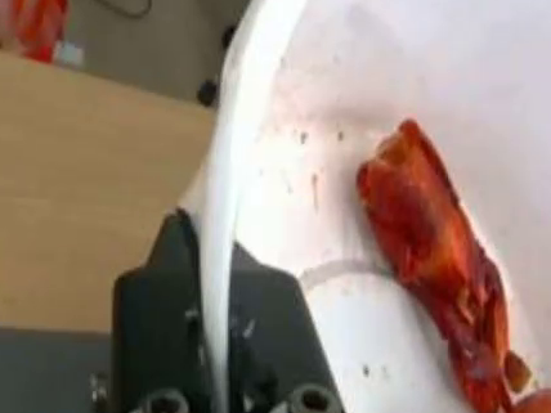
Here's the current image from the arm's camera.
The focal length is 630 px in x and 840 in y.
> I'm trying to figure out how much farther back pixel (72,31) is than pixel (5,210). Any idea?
Looks like 1504 mm.
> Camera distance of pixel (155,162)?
I'd say 726 mm.
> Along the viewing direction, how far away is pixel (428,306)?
It's about 221 mm away.
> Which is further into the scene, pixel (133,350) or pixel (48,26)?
I'd go with pixel (48,26).
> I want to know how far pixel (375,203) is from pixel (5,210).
Best guess: 445 mm.
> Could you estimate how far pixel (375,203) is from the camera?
It's about 217 mm away.
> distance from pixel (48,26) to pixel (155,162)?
I get 996 mm.
